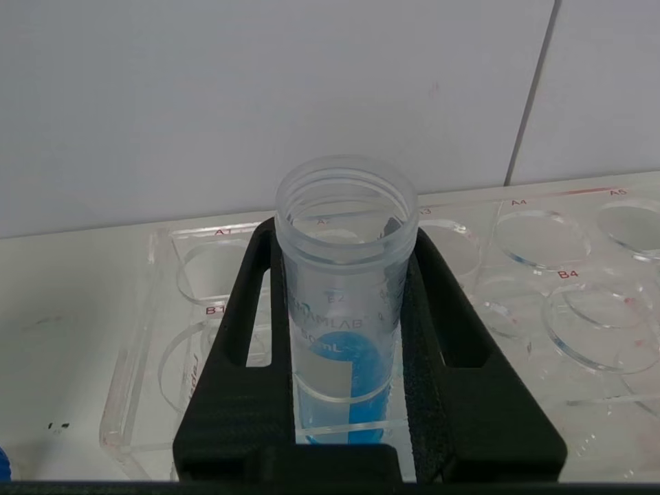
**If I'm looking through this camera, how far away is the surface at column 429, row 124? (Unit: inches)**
about 10.5 in

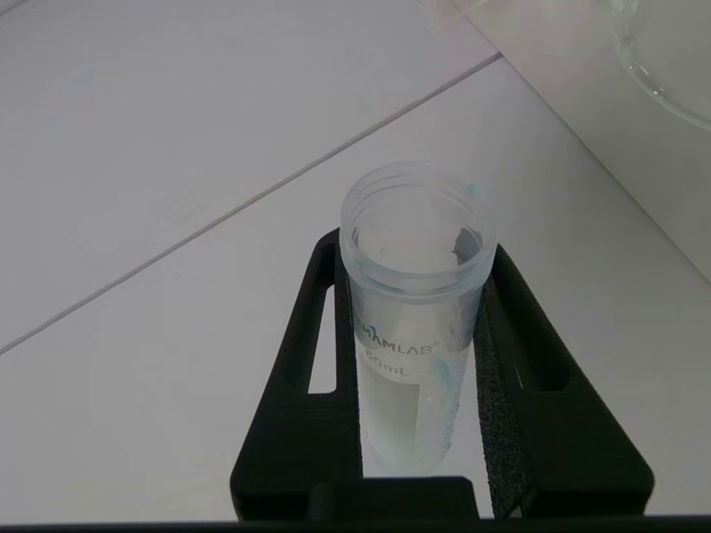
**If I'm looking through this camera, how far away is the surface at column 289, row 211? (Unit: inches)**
about 15.9 in

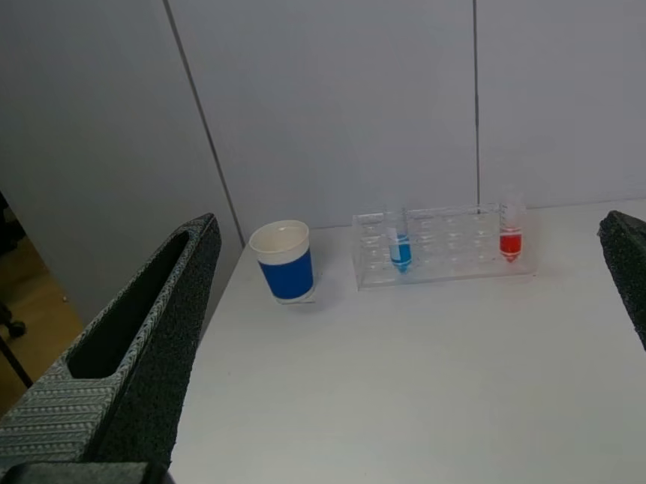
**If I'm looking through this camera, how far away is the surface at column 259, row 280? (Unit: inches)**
about 29.2 in

